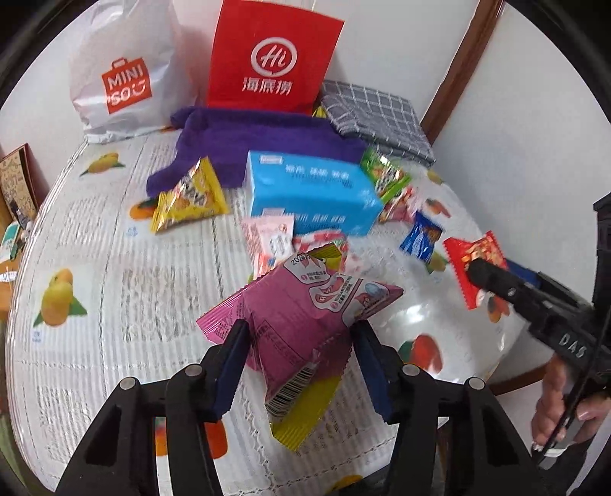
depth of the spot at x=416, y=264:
0.300 metres
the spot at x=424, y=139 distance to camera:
0.546 metres
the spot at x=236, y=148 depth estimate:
0.338 metres
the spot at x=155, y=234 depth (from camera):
0.216 metres
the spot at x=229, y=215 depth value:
0.261 metres
